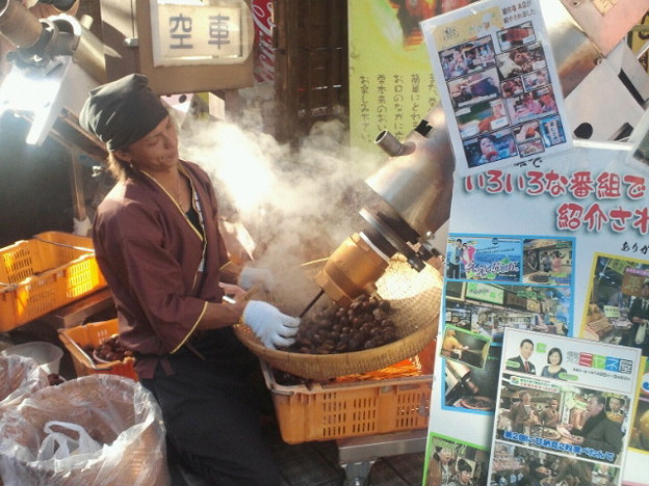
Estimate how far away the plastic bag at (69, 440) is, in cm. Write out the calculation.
Opposite edges: (38, 450), (102, 446)
Real span: about 36.0 cm
Span in the image = sqrt((102 - 38)^2 + (450 - 446)^2) = 64 px
Focal length: about 590 px
Depth = focal length * real span / span in the image = 590 * 36.0 / 64 = 331.9 cm
